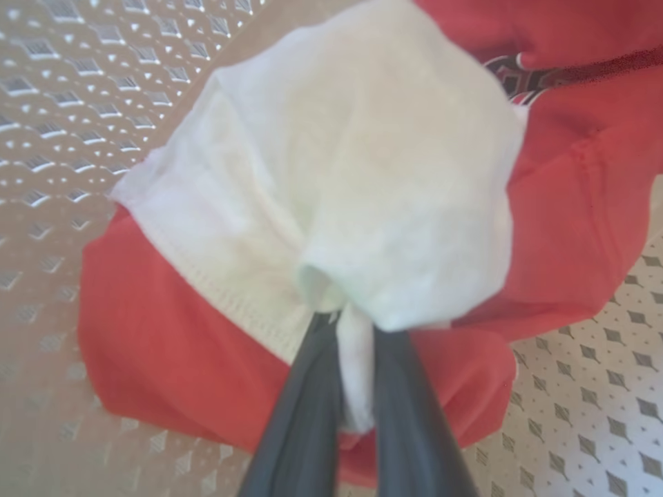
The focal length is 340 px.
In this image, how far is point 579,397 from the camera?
0.431 feet

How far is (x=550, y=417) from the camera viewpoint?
0.443ft

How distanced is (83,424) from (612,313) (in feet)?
0.73

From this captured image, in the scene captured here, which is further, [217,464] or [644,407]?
[217,464]

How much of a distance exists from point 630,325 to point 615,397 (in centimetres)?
3.4

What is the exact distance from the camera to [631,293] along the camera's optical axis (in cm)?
14.1

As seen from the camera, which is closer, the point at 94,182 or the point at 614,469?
the point at 614,469

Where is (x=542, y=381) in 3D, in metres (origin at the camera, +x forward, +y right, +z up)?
(0.148, 0.097, -0.062)

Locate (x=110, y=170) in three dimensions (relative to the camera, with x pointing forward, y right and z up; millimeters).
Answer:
(148, -92, 33)

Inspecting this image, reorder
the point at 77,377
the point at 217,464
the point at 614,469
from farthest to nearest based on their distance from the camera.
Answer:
the point at 217,464 > the point at 77,377 > the point at 614,469

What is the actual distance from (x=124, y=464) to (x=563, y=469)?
165mm

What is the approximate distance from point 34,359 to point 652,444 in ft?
0.71

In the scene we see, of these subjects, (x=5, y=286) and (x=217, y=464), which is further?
(x=217, y=464)

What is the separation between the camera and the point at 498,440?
0.474 feet

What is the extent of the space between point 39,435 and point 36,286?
51 millimetres

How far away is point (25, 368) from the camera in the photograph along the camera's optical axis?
121 mm

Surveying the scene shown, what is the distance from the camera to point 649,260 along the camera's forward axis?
141 millimetres

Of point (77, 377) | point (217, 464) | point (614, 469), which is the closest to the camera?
point (614, 469)

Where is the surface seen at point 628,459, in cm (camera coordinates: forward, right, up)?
(10.6, 10.4, -7.5)

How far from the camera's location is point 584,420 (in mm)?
125

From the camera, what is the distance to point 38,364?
0.12 m

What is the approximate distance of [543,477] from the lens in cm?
12.3
